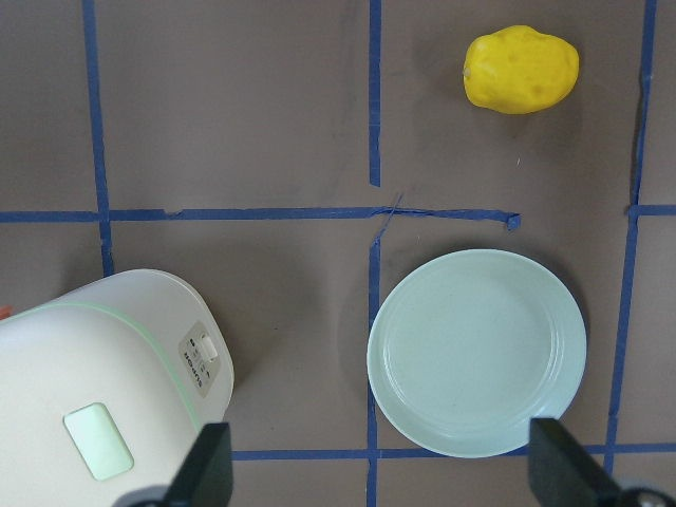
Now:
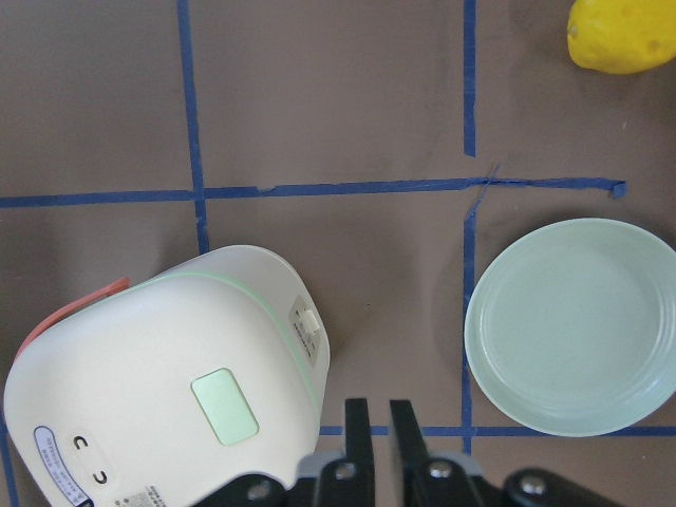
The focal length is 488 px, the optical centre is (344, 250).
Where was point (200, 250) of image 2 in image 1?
[104, 273]
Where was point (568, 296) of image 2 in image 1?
[467, 322]
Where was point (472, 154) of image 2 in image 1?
[377, 184]
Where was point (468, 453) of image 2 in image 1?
[374, 476]
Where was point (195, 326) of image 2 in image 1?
[69, 360]
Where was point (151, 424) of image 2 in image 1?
[21, 459]
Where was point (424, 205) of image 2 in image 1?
[330, 232]
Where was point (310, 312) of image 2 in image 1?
[208, 339]
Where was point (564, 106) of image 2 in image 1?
[463, 141]
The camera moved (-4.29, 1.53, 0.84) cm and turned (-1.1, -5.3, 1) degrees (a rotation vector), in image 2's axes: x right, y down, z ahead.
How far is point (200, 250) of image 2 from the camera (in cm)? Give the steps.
In image 1: (104, 273)
Lens distortion: small
With the camera's turn undone = (104, 273) rotated by (1.1, 5.3, -1) degrees = (158, 267)
Disparity in x = 158 - 200 = -42 px
Pixels from centre = 158 - 344 = -186 px
Depth = (focal length * move right - pixels from centre * move ahead) / disparity = (488 * (-4.29) - (-186) * 0.84) / (-42) = (-2093.52 - (-156.24)) / (-42) = -1937.28 / (-42) = 46.1 cm
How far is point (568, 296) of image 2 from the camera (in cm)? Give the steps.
In image 1: (467, 322)
Lens distortion: small
With the camera's turn undone = (467, 322) rotated by (1.1, 5.3, -1) degrees = (517, 312)
Disparity in x = 517 - 568 = -51 px
Pixels from centre = 517 - 344 = 173 px
Depth = (focal length * move right - pixels from centre * move ahead) / disparity = (488 * (-4.29) - 173 * 0.84) / (-51) = (-2093.52 - 145.32) / (-51) = -2238.84 / (-51) = 43.9 cm
